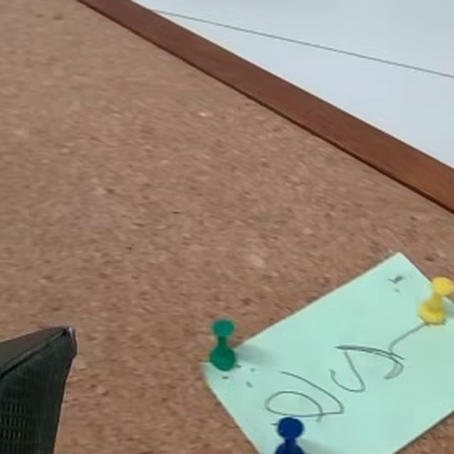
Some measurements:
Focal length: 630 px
Give me the range from the camera to the green note. Tell me briefly.
It's roughly 17.3 cm from the lens.

What would you say the width of the green note is? Tell me briefly.
It's about 5.0 cm across.

I want to know how far the yellow pushpin is from the camera. Tell me briefly.
Roughly 17.8 cm.

